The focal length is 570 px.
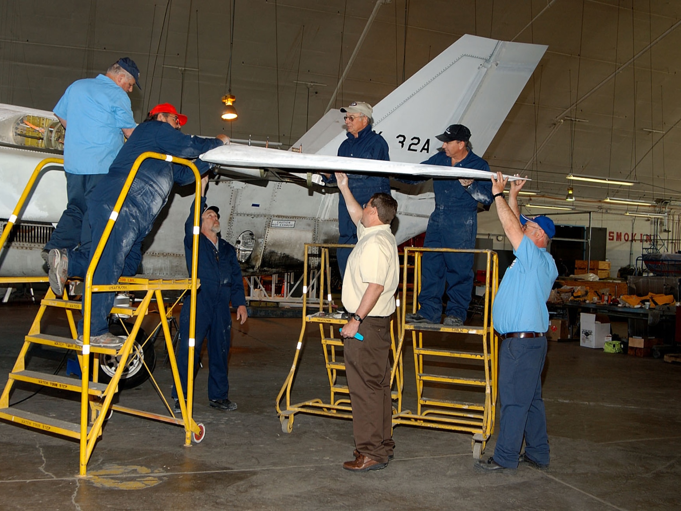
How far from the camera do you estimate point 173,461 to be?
14.2 feet

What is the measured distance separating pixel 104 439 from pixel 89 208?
2019 mm

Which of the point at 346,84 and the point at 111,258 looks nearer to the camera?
the point at 111,258

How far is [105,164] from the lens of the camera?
463cm

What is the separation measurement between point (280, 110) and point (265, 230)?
1308cm

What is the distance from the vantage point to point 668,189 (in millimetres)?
29732

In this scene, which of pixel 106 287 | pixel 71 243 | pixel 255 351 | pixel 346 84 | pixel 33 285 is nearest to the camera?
pixel 106 287

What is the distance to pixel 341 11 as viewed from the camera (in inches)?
709

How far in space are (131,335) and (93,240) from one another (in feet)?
2.71

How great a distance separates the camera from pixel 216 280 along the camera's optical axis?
6.16 metres

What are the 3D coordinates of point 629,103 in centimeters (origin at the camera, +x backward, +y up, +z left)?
(-2431, 648, -1231)

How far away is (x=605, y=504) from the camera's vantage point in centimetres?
393

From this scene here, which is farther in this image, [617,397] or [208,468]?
[617,397]

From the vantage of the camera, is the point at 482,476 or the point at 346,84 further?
the point at 346,84

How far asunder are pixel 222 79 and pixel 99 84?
15.7m

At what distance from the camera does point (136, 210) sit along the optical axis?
4.40m

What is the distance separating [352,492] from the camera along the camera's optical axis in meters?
3.90

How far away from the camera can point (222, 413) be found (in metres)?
5.83

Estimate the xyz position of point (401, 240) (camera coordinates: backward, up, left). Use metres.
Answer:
(-8.95, 0.24, -0.96)

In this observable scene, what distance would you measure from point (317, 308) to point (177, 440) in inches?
354

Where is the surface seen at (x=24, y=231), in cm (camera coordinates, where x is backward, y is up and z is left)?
(-777, 33, 437)

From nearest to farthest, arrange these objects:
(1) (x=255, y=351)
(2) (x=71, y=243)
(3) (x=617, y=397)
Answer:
(2) (x=71, y=243), (3) (x=617, y=397), (1) (x=255, y=351)

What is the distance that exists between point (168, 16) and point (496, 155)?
15014 mm
